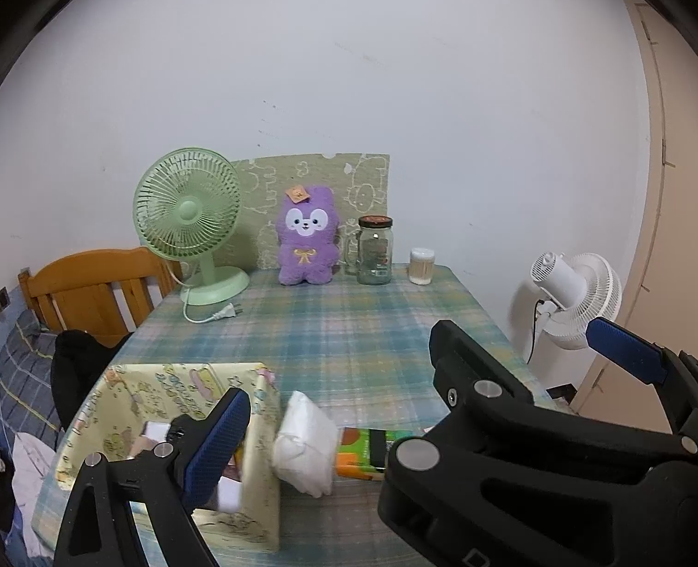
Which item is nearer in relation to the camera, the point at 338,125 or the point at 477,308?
the point at 477,308

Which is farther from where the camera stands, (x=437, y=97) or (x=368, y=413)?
(x=437, y=97)

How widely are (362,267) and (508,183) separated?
1.548ft

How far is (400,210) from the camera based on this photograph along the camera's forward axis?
2.214 feet

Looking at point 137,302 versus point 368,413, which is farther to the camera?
point 137,302

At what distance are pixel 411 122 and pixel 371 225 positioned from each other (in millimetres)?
284

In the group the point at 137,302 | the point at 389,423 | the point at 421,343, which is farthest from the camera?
the point at 137,302

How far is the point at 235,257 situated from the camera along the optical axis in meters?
0.695

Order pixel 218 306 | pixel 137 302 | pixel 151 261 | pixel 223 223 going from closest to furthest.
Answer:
pixel 223 223 < pixel 218 306 < pixel 151 261 < pixel 137 302

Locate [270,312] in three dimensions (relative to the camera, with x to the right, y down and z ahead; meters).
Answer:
(-0.147, 0.053, 0.519)

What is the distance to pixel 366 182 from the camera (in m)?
0.643

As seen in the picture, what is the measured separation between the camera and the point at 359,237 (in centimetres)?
59.5

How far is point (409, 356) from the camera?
400 mm

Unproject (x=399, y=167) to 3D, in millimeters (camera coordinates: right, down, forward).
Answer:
(116, -277, 632)

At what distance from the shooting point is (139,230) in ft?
1.350

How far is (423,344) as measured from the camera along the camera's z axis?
16.75 inches

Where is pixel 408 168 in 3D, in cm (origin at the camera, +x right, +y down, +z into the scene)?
(13.9, -27.7, 63.3)

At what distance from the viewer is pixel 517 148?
61.0 centimetres

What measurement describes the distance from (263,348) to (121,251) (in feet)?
1.968

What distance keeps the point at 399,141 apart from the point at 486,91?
287 mm

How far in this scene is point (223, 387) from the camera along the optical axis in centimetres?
24.4

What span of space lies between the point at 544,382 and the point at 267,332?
1.215 m

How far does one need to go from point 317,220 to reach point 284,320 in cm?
23.2
